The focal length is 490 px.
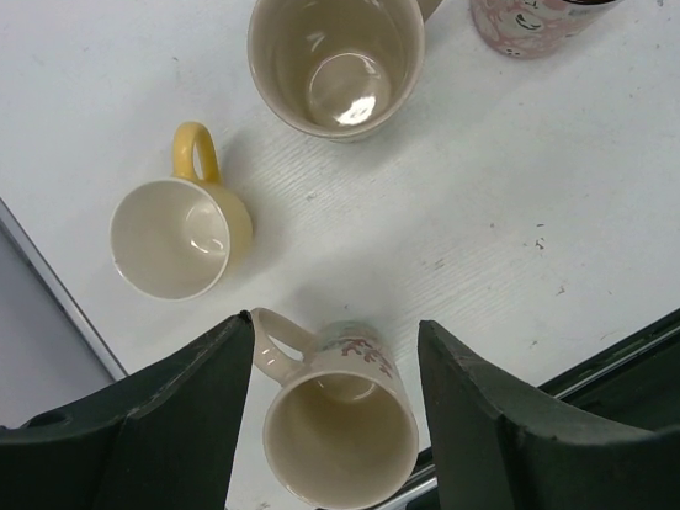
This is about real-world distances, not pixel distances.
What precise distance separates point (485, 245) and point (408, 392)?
0.468 ft

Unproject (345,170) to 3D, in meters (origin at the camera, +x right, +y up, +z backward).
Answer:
(0.005, 0.068, -0.396)

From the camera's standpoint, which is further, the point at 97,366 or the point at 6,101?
the point at 97,366

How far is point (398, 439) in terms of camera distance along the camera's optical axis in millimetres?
303

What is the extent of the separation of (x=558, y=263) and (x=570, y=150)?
9.0 centimetres

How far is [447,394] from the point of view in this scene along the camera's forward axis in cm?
10.1

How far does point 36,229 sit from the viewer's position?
1.370 feet

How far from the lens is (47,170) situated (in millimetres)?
411

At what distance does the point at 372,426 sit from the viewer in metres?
0.35

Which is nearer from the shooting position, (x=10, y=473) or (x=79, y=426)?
(x=10, y=473)

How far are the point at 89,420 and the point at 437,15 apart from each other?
0.39 metres

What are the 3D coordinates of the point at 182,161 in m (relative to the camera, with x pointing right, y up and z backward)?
(-0.100, 0.059, -0.311)

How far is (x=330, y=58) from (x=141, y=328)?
277 millimetres

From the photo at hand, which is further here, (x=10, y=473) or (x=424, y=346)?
(x=424, y=346)

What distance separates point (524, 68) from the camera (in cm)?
37.6

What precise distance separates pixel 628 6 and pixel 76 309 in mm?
515

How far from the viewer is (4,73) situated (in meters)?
0.40

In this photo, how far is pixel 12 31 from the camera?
397 millimetres

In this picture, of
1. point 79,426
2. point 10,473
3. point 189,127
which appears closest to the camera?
point 10,473

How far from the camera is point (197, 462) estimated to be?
10.0cm

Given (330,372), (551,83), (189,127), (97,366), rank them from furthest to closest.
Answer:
(97,366) → (551,83) → (189,127) → (330,372)

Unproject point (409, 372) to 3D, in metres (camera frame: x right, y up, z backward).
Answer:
(0.060, -0.102, -0.415)

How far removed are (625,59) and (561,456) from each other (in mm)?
414
